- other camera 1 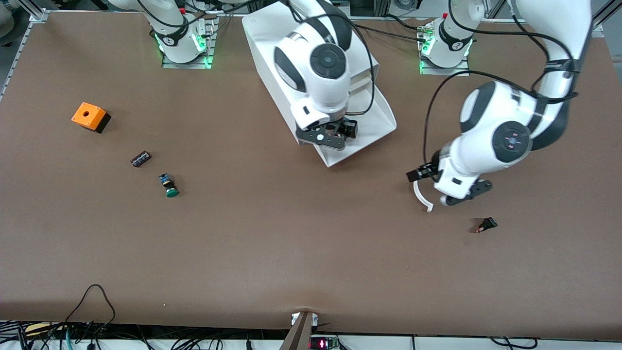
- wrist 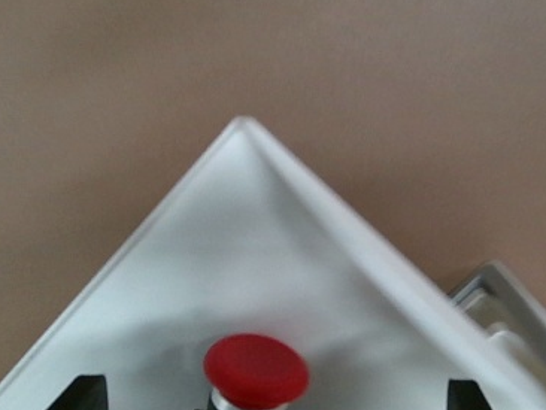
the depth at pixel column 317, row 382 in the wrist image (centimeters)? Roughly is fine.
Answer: ~23 centimetres.
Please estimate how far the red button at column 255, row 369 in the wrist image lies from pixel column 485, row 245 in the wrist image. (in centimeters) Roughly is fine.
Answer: ~21 centimetres.
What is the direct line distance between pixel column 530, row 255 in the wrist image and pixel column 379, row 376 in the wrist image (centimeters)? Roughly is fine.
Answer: ~19 centimetres.
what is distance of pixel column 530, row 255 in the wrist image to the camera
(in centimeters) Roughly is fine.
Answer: ~36 centimetres.
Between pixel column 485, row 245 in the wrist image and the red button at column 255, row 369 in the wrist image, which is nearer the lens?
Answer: The red button at column 255, row 369 in the wrist image.
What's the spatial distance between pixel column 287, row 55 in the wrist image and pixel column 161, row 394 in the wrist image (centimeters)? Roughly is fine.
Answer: ~21 centimetres.
